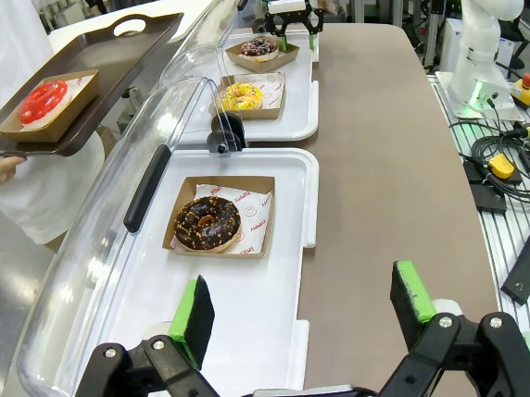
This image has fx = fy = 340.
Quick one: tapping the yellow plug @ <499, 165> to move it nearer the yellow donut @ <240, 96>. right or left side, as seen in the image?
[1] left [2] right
2
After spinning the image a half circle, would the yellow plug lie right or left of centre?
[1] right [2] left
2
